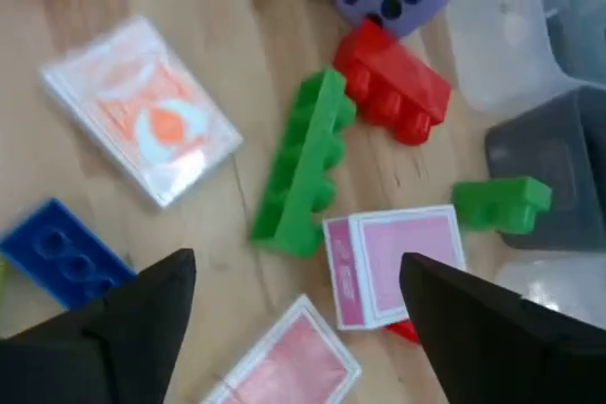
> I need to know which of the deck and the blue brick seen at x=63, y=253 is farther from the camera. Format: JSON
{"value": "deck"}
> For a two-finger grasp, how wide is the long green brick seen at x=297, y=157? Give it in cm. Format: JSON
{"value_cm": 3.9}
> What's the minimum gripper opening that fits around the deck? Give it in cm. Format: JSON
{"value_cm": 9.1}
